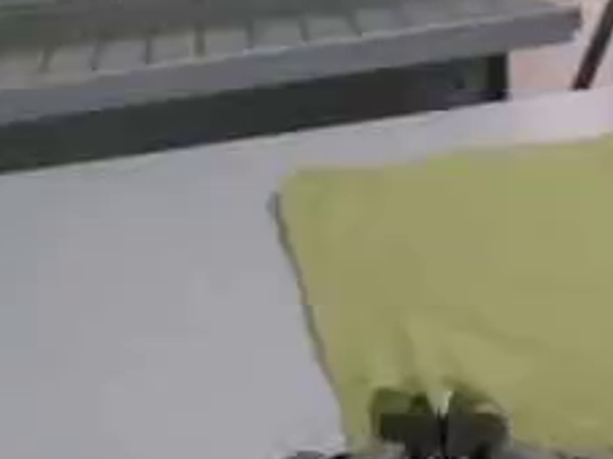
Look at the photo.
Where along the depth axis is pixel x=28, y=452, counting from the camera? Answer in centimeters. 29.4
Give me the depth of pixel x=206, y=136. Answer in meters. 1.335
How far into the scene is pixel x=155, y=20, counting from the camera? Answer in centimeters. 113.4
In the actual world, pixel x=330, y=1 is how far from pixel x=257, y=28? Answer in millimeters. 132
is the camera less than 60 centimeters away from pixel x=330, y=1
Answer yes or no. no
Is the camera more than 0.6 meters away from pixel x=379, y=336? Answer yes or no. no
